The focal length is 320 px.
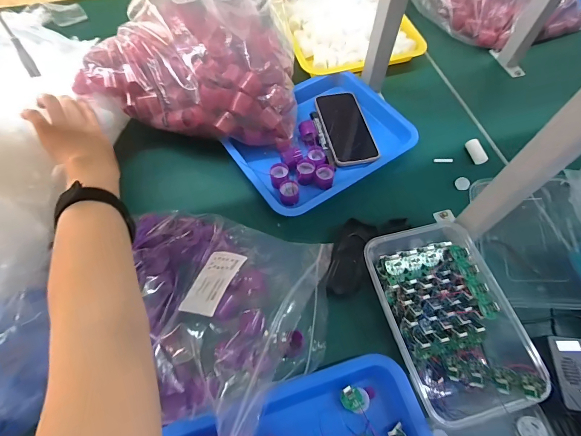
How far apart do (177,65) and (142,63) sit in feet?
0.174

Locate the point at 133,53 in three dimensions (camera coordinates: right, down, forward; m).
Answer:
(-0.231, -0.241, 0.481)

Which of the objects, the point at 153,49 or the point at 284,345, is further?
the point at 153,49

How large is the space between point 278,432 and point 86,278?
0.853 feet

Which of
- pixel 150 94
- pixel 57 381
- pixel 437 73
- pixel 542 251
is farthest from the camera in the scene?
pixel 437 73

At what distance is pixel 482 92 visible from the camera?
2.351 ft

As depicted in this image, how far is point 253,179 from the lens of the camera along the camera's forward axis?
49.5 cm

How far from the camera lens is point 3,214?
32.7cm

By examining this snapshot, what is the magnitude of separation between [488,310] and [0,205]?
0.535 meters

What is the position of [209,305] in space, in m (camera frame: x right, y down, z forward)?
(-0.083, 0.090, 0.326)

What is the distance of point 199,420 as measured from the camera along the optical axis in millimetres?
321

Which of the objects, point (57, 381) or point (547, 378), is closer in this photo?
point (57, 381)

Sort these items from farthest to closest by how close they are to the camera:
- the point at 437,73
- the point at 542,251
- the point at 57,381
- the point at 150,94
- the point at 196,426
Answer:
the point at 437,73 → the point at 150,94 → the point at 542,251 → the point at 196,426 → the point at 57,381

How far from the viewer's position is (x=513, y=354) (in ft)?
1.156

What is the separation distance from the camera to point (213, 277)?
0.353m

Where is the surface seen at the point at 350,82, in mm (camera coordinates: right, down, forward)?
(111, -247, 596)

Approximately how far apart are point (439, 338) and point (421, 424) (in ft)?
0.300

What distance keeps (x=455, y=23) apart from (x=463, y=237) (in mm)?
541

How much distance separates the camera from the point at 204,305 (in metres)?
0.328

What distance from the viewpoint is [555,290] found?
1.366ft

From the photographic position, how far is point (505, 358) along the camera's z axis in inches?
14.10

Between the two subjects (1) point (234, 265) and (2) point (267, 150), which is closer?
(1) point (234, 265)

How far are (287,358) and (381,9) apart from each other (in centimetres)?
52.0
